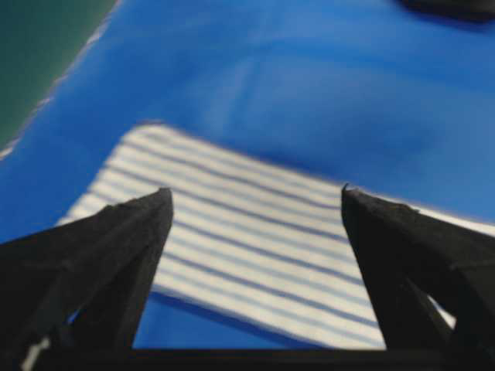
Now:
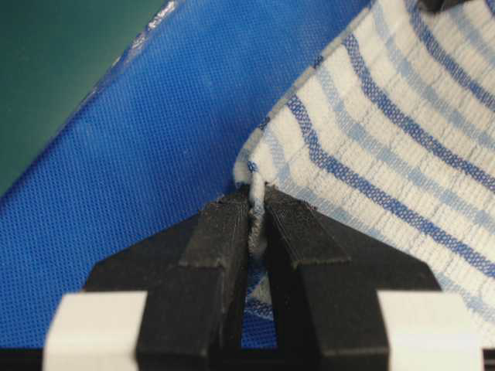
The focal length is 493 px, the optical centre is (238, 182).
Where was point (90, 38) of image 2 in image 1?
out of view
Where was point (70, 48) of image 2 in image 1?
out of view
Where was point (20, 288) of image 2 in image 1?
out of view
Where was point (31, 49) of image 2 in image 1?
out of view
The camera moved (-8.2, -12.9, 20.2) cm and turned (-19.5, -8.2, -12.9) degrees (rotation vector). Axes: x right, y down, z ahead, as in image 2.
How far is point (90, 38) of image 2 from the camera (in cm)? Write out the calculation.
Same point in image 1: out of view, so can't triangulate
Depth by eye: about 18.4 cm
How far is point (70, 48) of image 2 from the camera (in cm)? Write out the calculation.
Same point in image 1: out of view, so can't triangulate
Depth by eye: about 18.2 cm
